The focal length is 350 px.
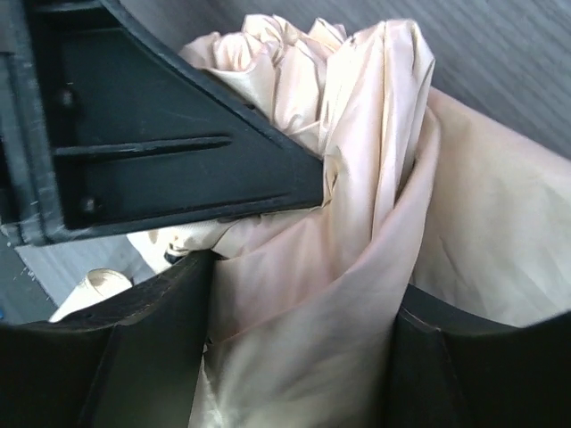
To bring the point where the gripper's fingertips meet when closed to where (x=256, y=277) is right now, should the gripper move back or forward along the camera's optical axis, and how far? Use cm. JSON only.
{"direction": "back", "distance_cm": 3.7}

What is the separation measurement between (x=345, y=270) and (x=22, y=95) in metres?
0.10

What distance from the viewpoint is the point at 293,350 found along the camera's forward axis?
0.10 meters

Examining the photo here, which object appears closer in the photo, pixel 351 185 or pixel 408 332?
pixel 408 332

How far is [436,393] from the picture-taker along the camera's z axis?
0.212ft

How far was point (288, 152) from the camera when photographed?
0.366 ft

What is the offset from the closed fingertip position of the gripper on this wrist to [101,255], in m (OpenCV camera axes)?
(-0.117, 0.009, 0.074)

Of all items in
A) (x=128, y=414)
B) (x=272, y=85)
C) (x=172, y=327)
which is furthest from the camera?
(x=272, y=85)

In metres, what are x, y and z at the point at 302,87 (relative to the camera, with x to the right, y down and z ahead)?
(0.005, -0.041, 0.113)

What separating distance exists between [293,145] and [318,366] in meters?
0.07

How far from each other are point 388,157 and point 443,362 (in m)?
0.06

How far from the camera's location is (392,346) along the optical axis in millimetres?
89

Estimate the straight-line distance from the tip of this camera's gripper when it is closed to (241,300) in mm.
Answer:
38

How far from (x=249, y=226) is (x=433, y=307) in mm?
63

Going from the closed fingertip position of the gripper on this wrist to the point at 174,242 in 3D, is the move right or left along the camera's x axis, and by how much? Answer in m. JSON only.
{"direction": "left", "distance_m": 0.037}

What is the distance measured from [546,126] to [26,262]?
1.054 feet

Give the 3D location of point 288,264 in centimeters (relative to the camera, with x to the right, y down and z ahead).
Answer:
(0.1, 1.6, 11.1)

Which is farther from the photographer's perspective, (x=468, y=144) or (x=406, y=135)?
(x=468, y=144)

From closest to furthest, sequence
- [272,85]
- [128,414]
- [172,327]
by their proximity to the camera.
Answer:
[128,414] → [172,327] → [272,85]

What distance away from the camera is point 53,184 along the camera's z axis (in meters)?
0.09

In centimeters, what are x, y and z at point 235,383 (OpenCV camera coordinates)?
(-1.6, 5.3, 10.8)

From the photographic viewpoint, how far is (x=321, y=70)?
4.45 inches

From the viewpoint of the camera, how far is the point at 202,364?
11.9 cm

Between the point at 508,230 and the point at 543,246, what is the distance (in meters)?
0.01

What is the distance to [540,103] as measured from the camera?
0.406ft

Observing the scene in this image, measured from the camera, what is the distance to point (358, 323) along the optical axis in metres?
0.10
